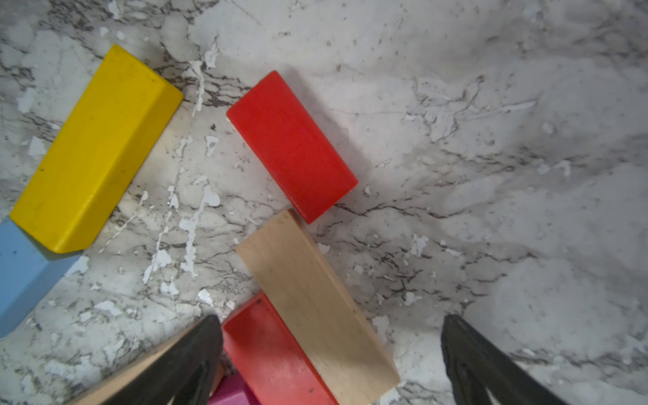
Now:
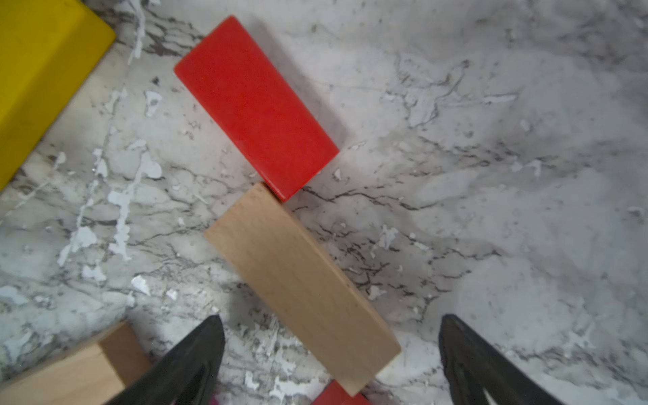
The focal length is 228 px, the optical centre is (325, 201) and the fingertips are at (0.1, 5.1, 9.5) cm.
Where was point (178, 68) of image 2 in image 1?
[230, 115]
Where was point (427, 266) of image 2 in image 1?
[461, 271]
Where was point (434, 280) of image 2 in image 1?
[469, 284]
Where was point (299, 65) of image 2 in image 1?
[328, 100]
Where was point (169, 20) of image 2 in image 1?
[222, 78]
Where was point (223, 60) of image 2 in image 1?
[268, 106]
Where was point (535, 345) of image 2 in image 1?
[588, 350]
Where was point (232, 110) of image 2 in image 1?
[271, 148]
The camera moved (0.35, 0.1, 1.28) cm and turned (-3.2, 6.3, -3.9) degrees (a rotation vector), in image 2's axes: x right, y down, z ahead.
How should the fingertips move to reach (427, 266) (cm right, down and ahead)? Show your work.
Match in image 1: (461, 271)
Lens distortion: small
Corrected for the turn = (461, 271) rotated by (3.2, -6.3, 3.9) degrees = (423, 261)
Shift in y = 261 - 266 = -5 px, too small to triangulate
Depth ≈ 11.0 cm
Right of the camera ≈ 4.9 cm
Down from the camera ≈ 2.9 cm
From the fingertips = (right, down, depth) - fingertips = (4.9, 2.9, 11.0) - (0.1, 5.1, 9.5) = (4.8, -2.2, 1.5) cm
Would closing now pinch that exact spot? no
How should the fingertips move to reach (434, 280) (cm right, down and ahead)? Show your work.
Match in image 1: (469, 284)
Lens distortion: small
Corrected for the turn = (469, 284) rotated by (3.2, -6.3, 3.9) degrees = (429, 274)
Shift in y = 274 - 280 = -6 px, too small to triangulate
Depth ≈ 11.1 cm
Right of the camera ≈ 5.3 cm
Down from the camera ≈ 3.6 cm
From the fingertips = (right, down, depth) - fingertips = (5.3, 3.6, 11.1) - (0.1, 5.1, 9.5) = (5.2, -1.5, 1.6) cm
Would closing now pinch that exact spot? no
